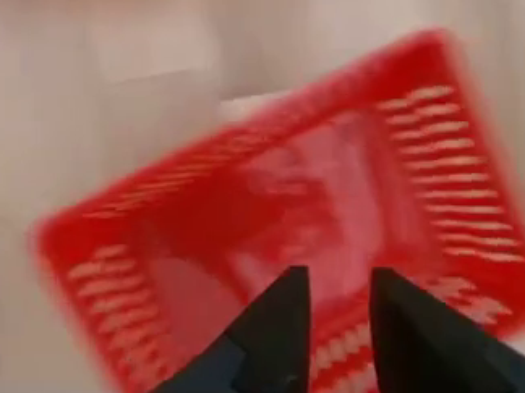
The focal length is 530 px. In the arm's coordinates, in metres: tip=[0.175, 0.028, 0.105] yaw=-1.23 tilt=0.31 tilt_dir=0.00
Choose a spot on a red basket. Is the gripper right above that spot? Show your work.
Red basket: at (349, 183)
Spot straight below the gripper: (282, 230)
Offset right in the picture ≈ 0.030 m
Offset up in the picture ≈ 0.020 m
Picture right, in the arm's axes = (cos(yaw), sin(yaw)) = (cos(-1.23), sin(-1.23)) = (0.334, -0.942)
Picture up, in the arm's axes = (-sin(yaw), cos(yaw)) = (0.942, 0.334)
Move = offset right × picture right + offset up × picture up = 0.030 × (0.334, -0.942) + 0.020 × (0.942, 0.334) = (0.029, -0.022) m
Goal = tip + move = (0.175, 0.028) + (0.029, -0.022) = (0.204, 0.006) m
Distance to move = √(0.029² + (-0.022)²) = 0.036 m
Lined up (within 0.02 m)? 0.036 ≥ 0.02, so no
